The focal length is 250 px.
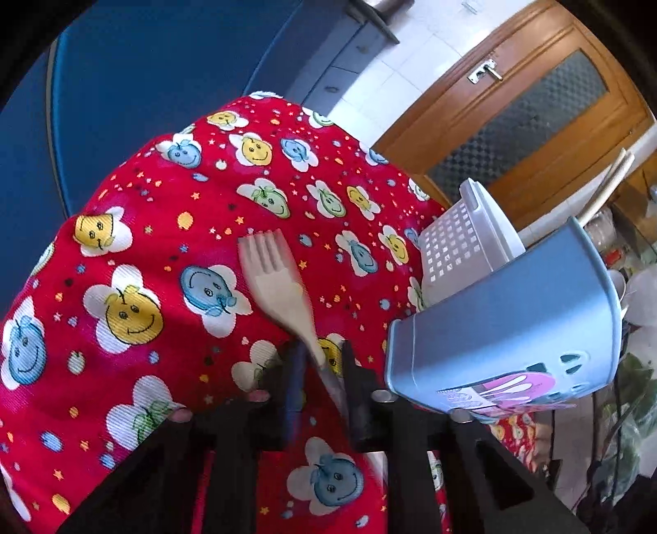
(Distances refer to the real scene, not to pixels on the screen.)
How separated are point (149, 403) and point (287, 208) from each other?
0.142 m

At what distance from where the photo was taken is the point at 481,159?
3.177 ft

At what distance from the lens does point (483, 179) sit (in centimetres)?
103.0

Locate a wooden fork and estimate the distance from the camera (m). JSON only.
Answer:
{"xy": [279, 288], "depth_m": 0.124}

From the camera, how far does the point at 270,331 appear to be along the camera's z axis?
121mm

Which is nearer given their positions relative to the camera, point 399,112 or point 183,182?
point 183,182

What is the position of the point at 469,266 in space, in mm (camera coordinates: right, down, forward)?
(109, -11, 166)

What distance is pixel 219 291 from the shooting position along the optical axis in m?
0.114

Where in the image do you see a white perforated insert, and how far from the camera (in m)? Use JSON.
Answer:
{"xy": [455, 242], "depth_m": 0.191}

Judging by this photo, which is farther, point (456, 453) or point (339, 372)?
point (339, 372)

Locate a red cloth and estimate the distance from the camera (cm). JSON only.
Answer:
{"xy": [172, 230], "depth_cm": 11.1}

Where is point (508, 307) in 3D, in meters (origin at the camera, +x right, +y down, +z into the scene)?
(0.090, 0.013, 0.100)

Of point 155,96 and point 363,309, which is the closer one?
point 363,309

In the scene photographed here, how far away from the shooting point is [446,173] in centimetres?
110.8

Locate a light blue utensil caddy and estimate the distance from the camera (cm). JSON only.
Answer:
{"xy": [513, 329], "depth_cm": 9.2}

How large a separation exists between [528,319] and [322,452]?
0.365ft

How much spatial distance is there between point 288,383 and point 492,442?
71 millimetres

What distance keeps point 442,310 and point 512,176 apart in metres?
1.297

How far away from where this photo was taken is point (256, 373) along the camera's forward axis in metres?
0.106

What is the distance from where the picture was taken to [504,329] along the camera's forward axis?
0.097 meters

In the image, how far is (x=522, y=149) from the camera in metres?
0.819
